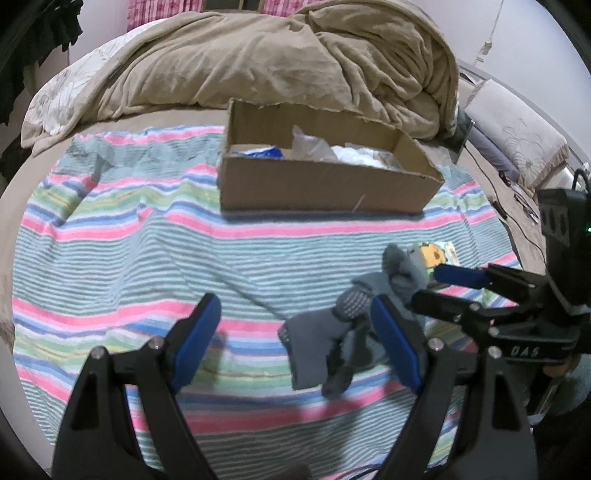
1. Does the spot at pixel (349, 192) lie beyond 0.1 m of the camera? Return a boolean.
True
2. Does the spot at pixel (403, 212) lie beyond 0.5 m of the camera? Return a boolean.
False
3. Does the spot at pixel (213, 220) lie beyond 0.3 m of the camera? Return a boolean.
False
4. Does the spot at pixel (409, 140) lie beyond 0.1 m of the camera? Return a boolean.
True
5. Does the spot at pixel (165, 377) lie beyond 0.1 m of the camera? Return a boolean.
False
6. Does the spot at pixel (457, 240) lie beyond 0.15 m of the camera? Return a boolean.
True
